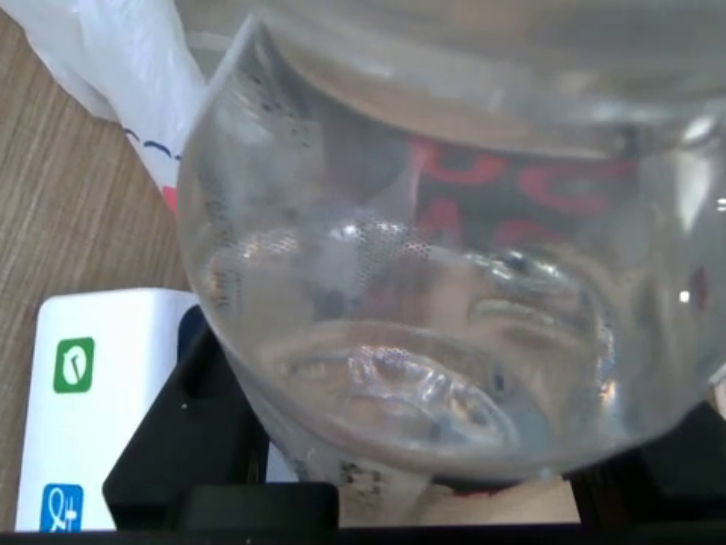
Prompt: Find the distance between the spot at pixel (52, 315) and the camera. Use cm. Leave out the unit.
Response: 16.5

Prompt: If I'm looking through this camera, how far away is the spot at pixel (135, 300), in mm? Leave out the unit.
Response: 162

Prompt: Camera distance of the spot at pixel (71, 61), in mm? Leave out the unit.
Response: 173

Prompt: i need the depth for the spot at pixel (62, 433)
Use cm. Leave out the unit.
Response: 15.4

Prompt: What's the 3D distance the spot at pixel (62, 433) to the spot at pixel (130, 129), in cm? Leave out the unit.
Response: 10.7

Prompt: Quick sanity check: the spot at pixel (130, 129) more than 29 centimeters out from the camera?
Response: no

